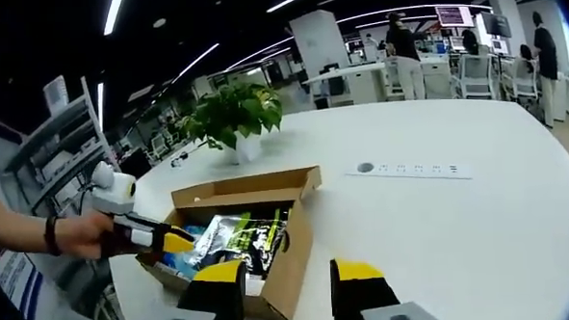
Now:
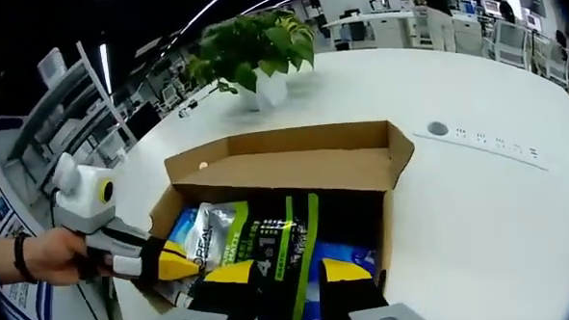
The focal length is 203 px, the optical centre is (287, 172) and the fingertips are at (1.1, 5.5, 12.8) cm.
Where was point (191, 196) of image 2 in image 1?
[188, 218]
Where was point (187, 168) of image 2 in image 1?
[186, 199]
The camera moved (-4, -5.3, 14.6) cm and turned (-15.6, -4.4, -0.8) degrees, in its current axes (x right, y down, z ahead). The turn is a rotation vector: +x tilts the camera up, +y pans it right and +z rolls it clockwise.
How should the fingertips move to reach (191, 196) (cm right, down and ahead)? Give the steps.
In image 1: (188, 218)
Lens distortion: too large to triangulate
Estimated depth ≈ 27.4 cm
Right of the camera ≈ -14.1 cm
Down from the camera ≈ 3.4 cm
From the fingertips = (right, down, depth) − fingertips = (-14.1, 3.4, 27.4) − (1.1, 5.5, 12.8) = (-15.2, -2.1, 14.6) cm
Between the fingers? no
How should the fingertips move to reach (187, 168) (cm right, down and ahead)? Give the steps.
In image 1: (186, 199)
Lens distortion: too large to triangulate
Estimated depth ≈ 30.6 cm
Right of the camera ≈ -16.4 cm
Down from the camera ≈ -0.7 cm
From the fingertips = (right, down, depth) − fingertips = (-16.4, -0.7, 30.6) − (1.1, 5.5, 12.8) = (-17.5, -6.2, 17.8) cm
Between the fingers? no
